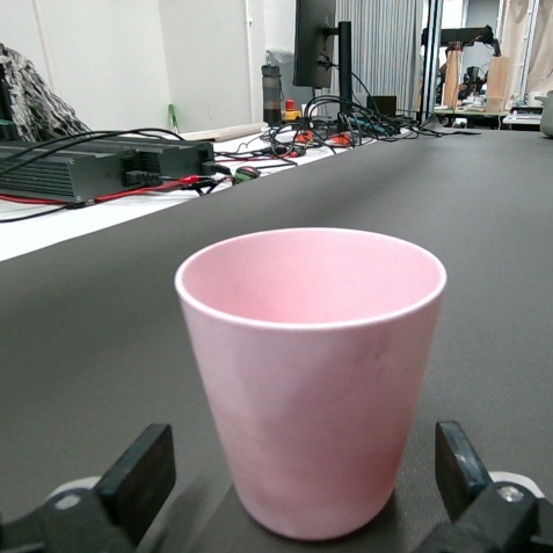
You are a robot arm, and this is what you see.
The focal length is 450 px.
<question>Before the grasp: does the pink cup fit within a 4 centimeters grip aperture?</question>
<answer>no</answer>
<question>Measure the pink cup for me, longest side. In centimetres, please.</question>
<answer>Best guess, 9.8 centimeters.</answer>
<question>camera to the pink cup distance pls
In centimetres, please.</question>
<answer>It's 10.5 centimeters away.</answer>
